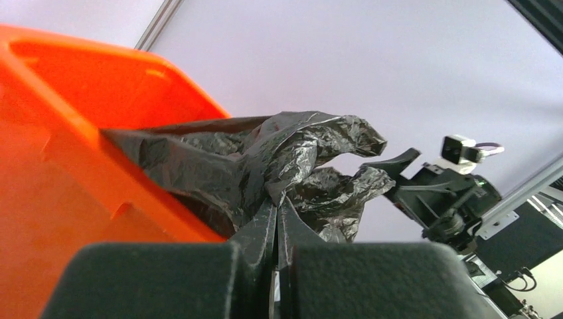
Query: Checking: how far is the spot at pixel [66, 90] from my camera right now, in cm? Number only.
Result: 32.9
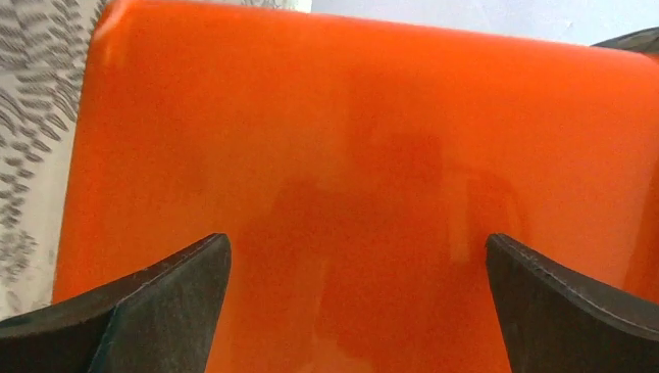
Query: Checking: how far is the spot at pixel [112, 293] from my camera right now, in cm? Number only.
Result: 9.4
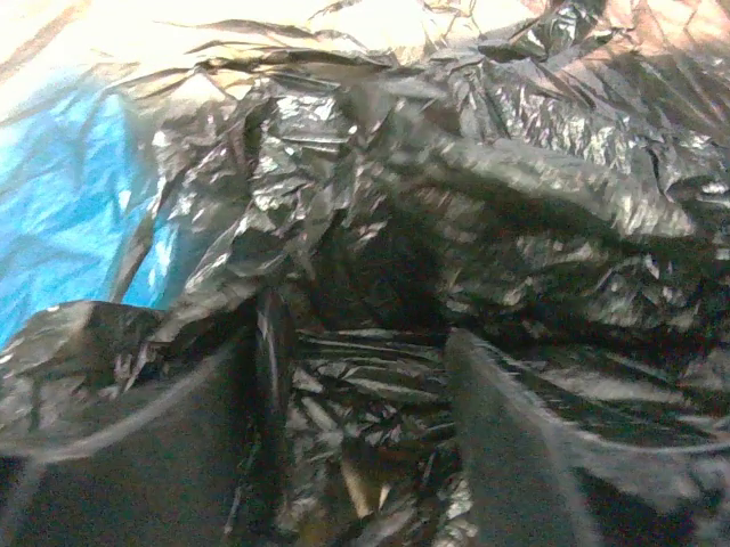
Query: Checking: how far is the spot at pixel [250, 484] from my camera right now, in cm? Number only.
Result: 12.5
